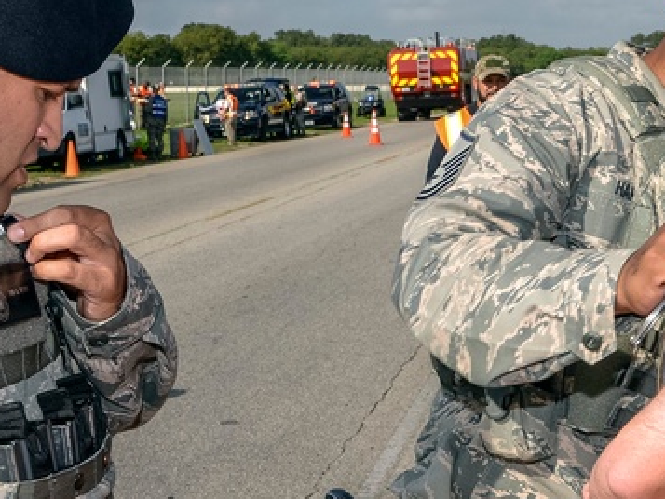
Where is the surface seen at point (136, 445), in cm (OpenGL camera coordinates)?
(-96, -97, -674)

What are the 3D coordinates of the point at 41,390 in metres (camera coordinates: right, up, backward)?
(-0.41, -0.20, -1.94)

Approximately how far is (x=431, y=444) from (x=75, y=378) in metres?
0.83

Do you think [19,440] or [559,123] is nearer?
[19,440]

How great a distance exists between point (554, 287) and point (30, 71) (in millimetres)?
767

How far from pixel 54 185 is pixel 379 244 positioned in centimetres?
1082

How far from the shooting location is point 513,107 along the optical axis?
2451 millimetres

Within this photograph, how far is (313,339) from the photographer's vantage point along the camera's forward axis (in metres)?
9.32

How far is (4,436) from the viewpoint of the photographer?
178 centimetres

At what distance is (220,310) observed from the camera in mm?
10287

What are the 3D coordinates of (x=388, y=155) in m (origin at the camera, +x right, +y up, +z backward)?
(1.28, 2.13, -30.76)

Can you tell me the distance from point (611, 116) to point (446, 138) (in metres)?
4.31

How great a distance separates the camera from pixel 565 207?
2441mm

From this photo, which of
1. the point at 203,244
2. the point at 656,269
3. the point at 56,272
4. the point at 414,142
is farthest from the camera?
the point at 414,142

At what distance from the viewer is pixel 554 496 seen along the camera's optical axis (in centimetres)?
238

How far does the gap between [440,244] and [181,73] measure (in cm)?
5926

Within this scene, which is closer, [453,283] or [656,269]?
[656,269]

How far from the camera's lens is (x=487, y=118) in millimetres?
2420

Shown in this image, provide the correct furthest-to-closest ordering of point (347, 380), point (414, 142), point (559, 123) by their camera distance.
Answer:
1. point (414, 142)
2. point (347, 380)
3. point (559, 123)

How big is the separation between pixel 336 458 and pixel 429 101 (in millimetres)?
48770

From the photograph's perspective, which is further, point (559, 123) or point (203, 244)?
point (203, 244)

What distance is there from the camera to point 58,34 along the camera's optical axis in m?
1.79

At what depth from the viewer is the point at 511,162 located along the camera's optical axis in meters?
2.33
